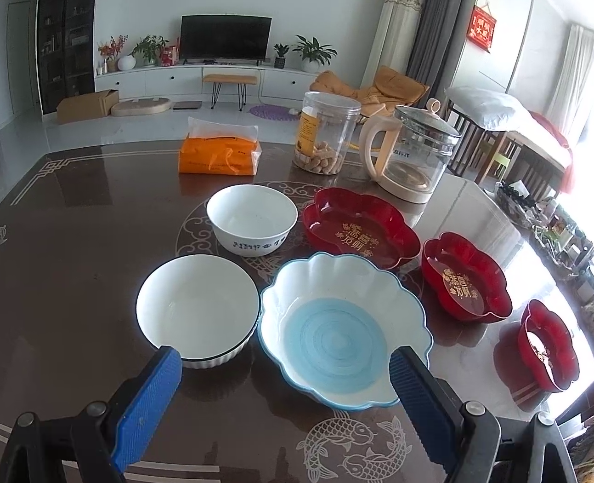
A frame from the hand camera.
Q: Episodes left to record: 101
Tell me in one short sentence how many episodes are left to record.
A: There are 101 episodes left to record.
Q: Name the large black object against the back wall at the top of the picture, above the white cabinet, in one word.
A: Television
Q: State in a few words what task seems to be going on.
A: Sorting or stacking dishes
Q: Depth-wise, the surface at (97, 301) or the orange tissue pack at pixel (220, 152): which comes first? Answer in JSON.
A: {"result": "surface at (97, 301)"}
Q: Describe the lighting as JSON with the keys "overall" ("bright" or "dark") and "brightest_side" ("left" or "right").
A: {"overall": "bright", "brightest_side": "right"}
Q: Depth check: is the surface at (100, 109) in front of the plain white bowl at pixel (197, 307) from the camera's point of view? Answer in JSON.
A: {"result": false}
